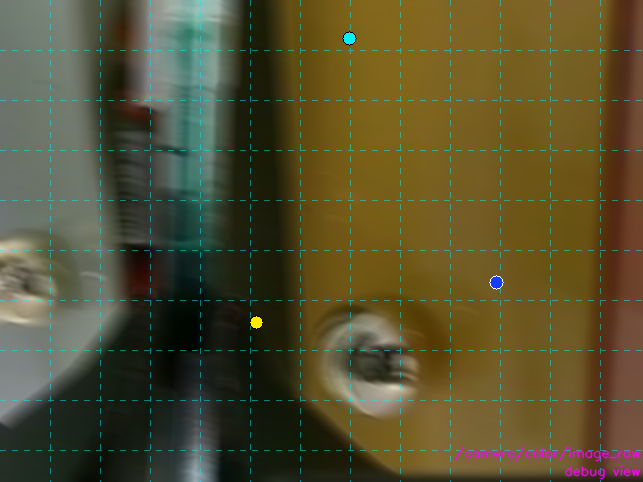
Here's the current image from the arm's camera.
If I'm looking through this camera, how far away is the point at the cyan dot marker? That's 161 millimeters.
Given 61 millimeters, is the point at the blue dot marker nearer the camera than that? no
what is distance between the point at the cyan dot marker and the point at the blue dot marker 52 millimeters
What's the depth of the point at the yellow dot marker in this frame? The point at the yellow dot marker sits about 195 millimeters away.
